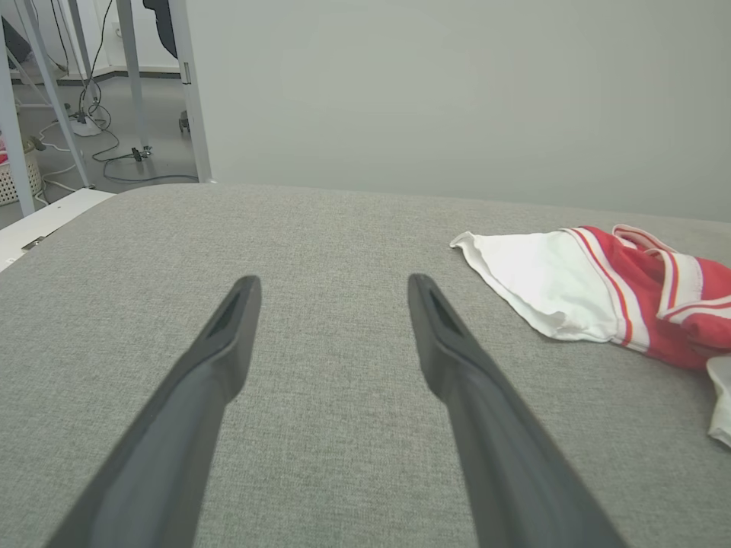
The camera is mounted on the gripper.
Pixel column 203, row 65 appears at a camera distance of 56.8 centimeters.
The distance between the camera and pixel column 726, row 83 comes out to 55.5 centimeters.
The depth of pixel column 515, row 291 minus the depth of pixel column 687, row 422 comes out to 6.8 centimeters.
The depth of pixel column 94, row 137 exceeds that of pixel column 518, row 283 by 119.9 centimeters.
In this image, the depth of pixel column 285, row 179 is roughly 68.4 centimeters.
Measured point to point, pixel column 687, row 422 and pixel column 726, row 83 are 59.2 centimeters apart.
